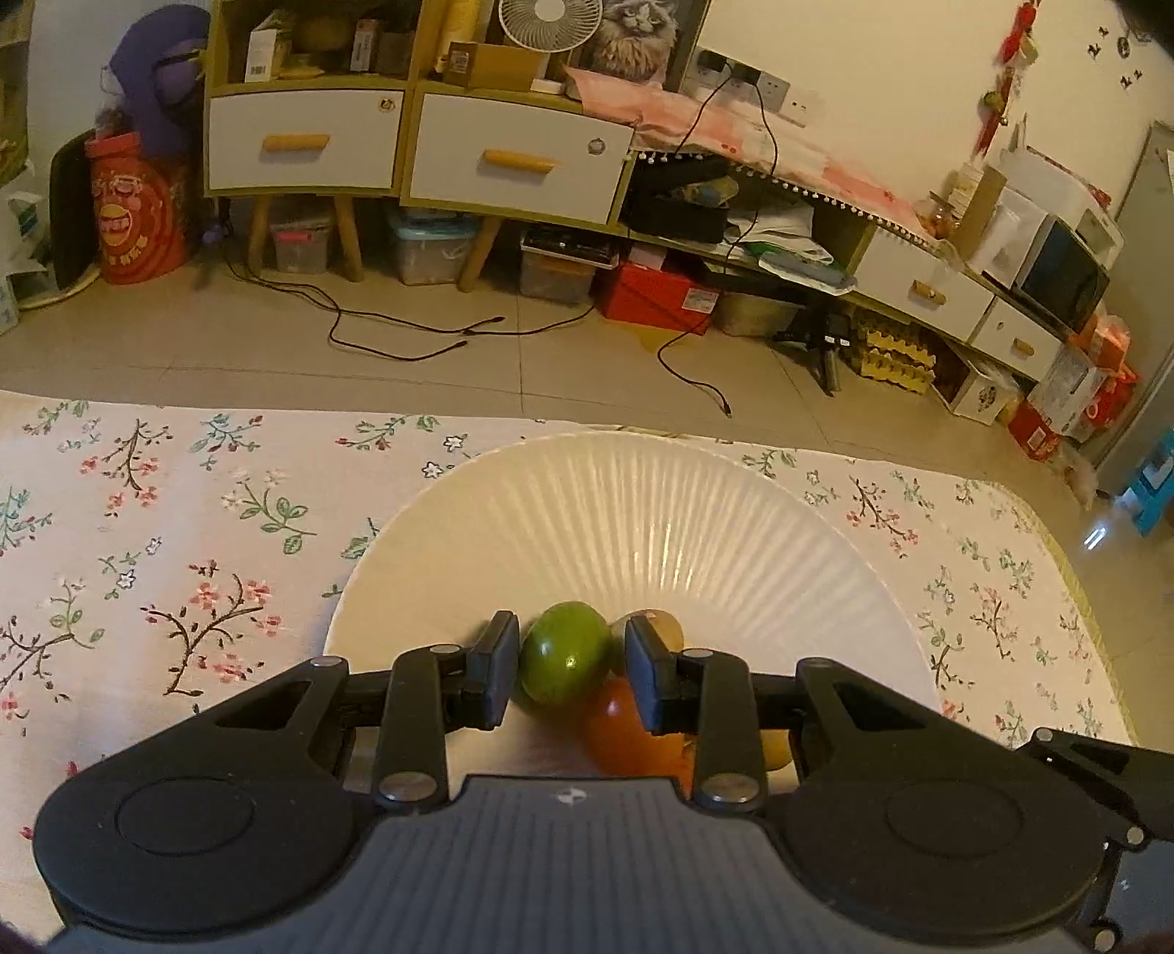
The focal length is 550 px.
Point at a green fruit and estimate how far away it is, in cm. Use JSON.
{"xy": [569, 641], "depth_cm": 15.6}
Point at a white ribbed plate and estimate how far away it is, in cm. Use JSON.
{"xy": [617, 521], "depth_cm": 20.5}
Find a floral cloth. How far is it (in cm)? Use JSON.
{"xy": [181, 551], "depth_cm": 17.4}
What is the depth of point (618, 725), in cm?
14.7
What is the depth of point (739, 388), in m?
1.009
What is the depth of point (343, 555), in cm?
19.4
